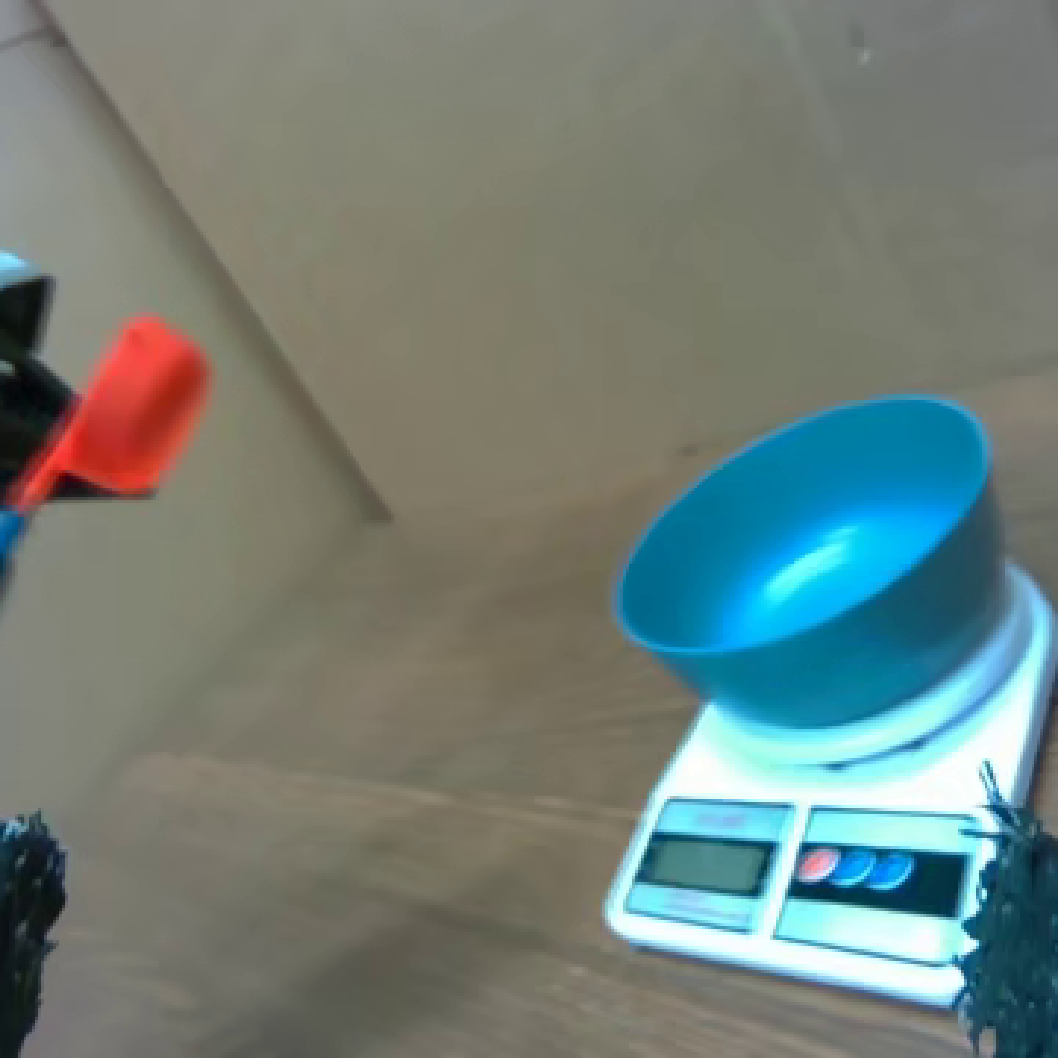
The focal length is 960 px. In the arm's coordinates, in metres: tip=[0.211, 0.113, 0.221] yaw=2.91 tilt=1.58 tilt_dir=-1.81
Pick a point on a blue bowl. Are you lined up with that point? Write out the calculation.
Blue bowl: pixel (812, 583)
Where the gripper would land, going straight down: below the image
Gap right in the image ≈ 0.042 m
Gap up in the image ≈ 0.343 m
Image right, in the arm's axes = (cos(yaw), sin(yaw)) = (cos(2.91), sin(2.91)) = (-0.973, 0.230)
Image up, in the arm's axes = (-sin(yaw), cos(yaw)) = (-0.230, -0.973)
Move = gap right * image right + gap up * image up = 0.042 * (-0.973, 0.230) + 0.343 * (-0.230, -0.973) = (-0.120, -0.324) m
Target = tip + move = (0.211, 0.113) + (-0.120, -0.324) = (0.091, -0.211) m
Distance to move = sqrt((-0.120)^2 + (-0.324)^2) = 0.346 m
Lined up (within 0.02 m)? 0.346 >= 0.02, so no
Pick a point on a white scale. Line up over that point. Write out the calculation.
White scale: pixel (806, 853)
Where the gripper would land, going straight down: below the image
Gap right in the image ≈ -0.009 m
Gap up in the image ≈ 0.208 m
Image right, in the arm's axes = (cos(yaw), sin(yaw)) = (cos(2.91), sin(2.91)) = (-0.973, 0.230)
Image up, in the arm's axes = (-sin(yaw), cos(yaw)) = (-0.230, -0.973)
Move = gap right * image right + gap up * image up = -0.009 * (-0.973, 0.230) + 0.208 * (-0.230, -0.973) = (-0.039, -0.204) m
Target = tip + move = (0.211, 0.113) + (-0.039, -0.204) = (0.172, -0.091) m
Distance to move = sqrt((-0.039)^2 + (-0.204)^2) = 0.208 m
Lined up to begin with (within 0.02 m)? 0.208 >= 0.02, so no
